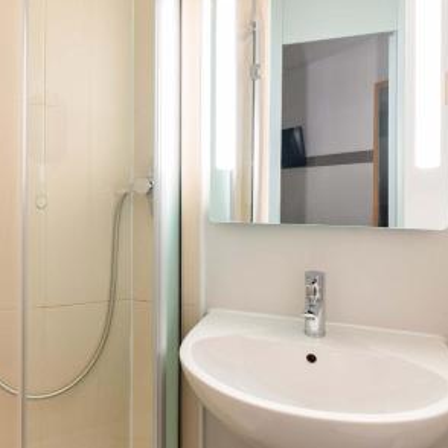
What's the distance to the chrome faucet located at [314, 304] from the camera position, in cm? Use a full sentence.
The chrome faucet located at [314, 304] sits 106.7 cm from the camera.
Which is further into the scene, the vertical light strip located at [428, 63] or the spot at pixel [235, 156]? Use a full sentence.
As for the vertical light strip located at [428, 63] and the spot at pixel [235, 156], the farther away is the spot at pixel [235, 156].
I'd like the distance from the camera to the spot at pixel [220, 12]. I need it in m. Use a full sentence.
The distance between the lens and the spot at pixel [220, 12] is 1.236 m.
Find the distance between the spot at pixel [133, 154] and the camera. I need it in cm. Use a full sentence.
The spot at pixel [133, 154] has a depth from the camera of 108.9 cm.
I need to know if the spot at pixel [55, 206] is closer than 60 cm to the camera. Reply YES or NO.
NO
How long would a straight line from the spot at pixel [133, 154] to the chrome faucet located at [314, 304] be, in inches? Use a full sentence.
The vector from the spot at pixel [133, 154] to the chrome faucet located at [314, 304] has a length of 18.6 in.
